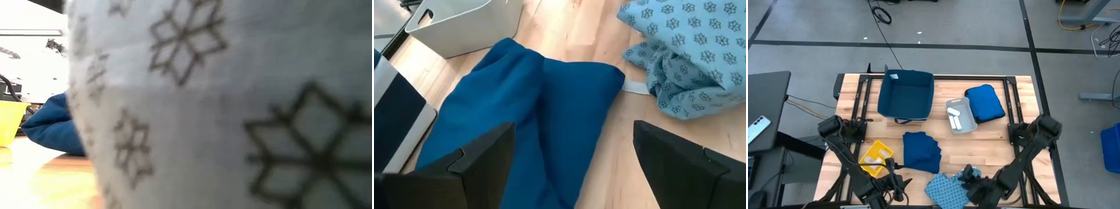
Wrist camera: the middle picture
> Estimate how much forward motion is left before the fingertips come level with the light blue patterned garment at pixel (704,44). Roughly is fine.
0.07 m.
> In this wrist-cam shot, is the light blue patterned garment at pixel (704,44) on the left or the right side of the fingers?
Right.
